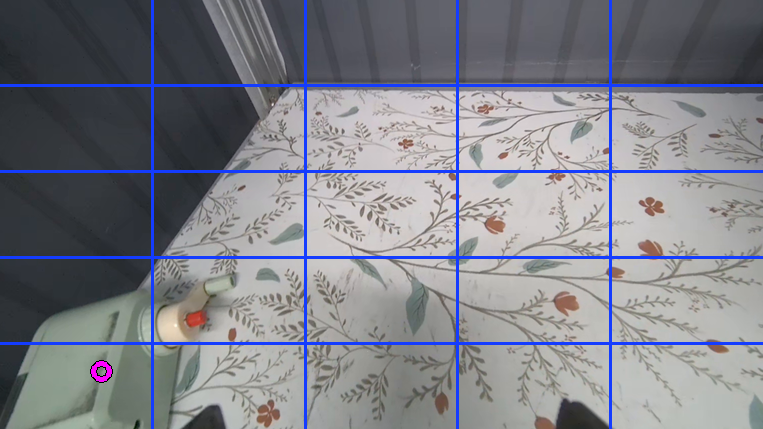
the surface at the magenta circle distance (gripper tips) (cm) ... 18.2
